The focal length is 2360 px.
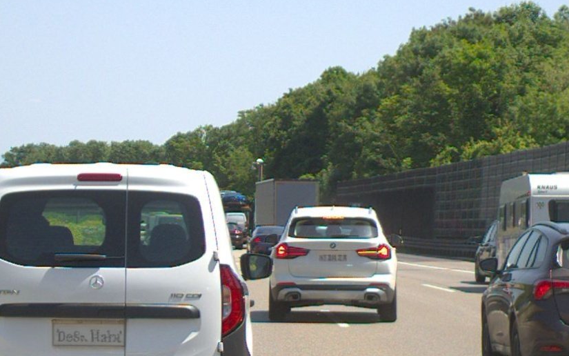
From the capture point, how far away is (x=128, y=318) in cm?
1272

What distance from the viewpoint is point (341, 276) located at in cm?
3310

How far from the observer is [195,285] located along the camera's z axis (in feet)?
42.0

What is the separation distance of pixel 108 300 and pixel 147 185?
774 millimetres

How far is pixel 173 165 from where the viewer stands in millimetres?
13117

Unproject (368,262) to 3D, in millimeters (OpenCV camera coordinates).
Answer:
(1179, 1179, 33094)

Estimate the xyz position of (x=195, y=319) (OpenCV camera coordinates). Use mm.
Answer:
(-485, 766, 12892)

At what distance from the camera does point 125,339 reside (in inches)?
503

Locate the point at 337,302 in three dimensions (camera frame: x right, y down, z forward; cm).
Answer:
(77, 178, 3404)

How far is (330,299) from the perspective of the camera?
110 ft

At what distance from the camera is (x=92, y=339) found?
41.8 feet

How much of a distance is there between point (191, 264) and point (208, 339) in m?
0.42

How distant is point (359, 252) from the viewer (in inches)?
1309

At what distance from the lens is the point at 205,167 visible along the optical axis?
535 inches
